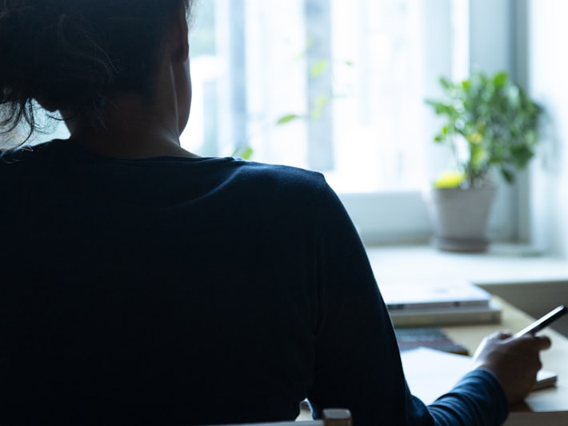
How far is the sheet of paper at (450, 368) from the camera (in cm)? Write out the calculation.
Endpoints: (410, 391), (555, 373)
True size ≈ 21.7 cm
Apparent size = √((555 - 410)² + (391 - 373)²) = 146 px
Focal length ≈ 1720 px
Depth = focal length · true size / apparent size = 1720 · 21.7 / 146 = 255.6 cm
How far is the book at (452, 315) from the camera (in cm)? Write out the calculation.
Endpoints: (391, 321), (501, 311)
True size ≈ 18.2 cm
Apparent size = √((501 - 391)² + (321 - 311)²) = 110 px
Depth = focal length · true size / apparent size = 1720 · 18.2 / 110 = 284.6 cm
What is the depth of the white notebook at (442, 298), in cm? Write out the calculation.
Endpoints: (382, 298), (487, 292)
True size ≈ 17.4 cm
Apparent size = √((487 - 382)² + (298 - 292)²) = 105 px
Depth = focal length · true size / apparent size = 1720 · 17.4 / 105 = 285.0 cm
